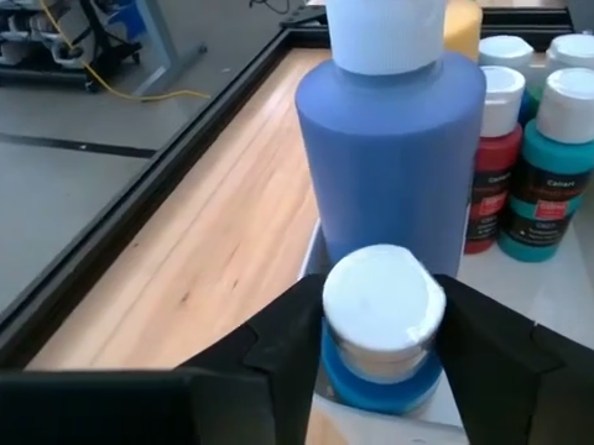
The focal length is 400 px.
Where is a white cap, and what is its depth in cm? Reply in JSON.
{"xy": [386, 31], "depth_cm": 8.5}
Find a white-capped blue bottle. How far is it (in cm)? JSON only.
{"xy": [390, 99], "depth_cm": 9.2}
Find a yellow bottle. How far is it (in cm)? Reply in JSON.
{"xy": [467, 38], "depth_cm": 13.4}
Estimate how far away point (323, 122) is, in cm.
9.5
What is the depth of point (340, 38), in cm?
9.0
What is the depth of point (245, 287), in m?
0.235
